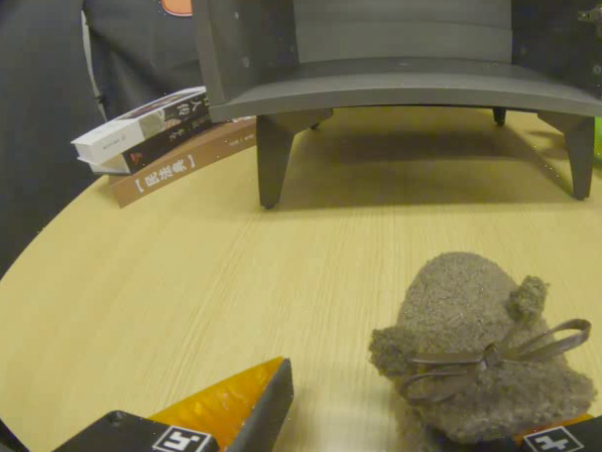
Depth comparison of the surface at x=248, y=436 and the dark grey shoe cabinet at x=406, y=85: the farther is the dark grey shoe cabinet at x=406, y=85.
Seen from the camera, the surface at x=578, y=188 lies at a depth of 247 mm.
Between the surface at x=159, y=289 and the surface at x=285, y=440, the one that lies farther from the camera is the surface at x=159, y=289.
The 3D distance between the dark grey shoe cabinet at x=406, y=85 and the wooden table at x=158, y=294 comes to 286 mm.
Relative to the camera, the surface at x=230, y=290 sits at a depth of 248 mm.
